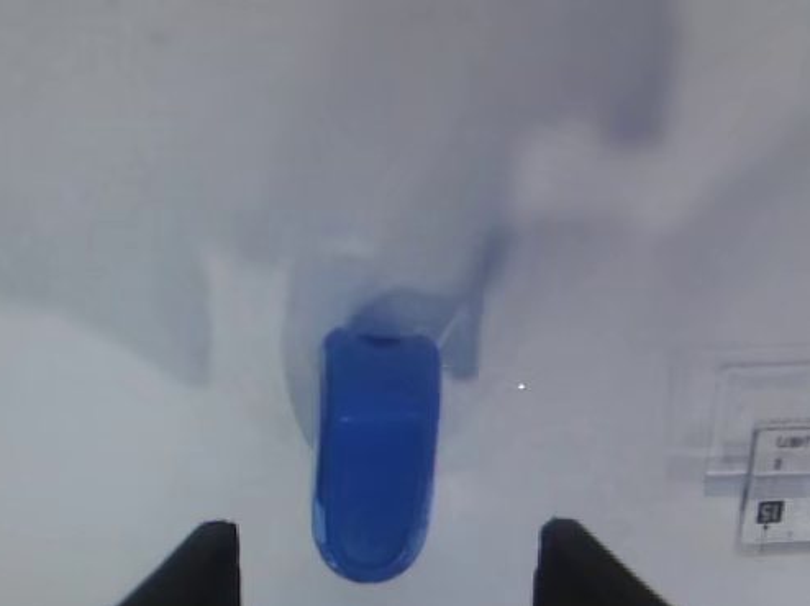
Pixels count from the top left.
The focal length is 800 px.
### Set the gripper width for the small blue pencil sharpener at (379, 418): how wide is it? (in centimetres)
1.8

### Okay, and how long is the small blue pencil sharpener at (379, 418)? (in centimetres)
4.0

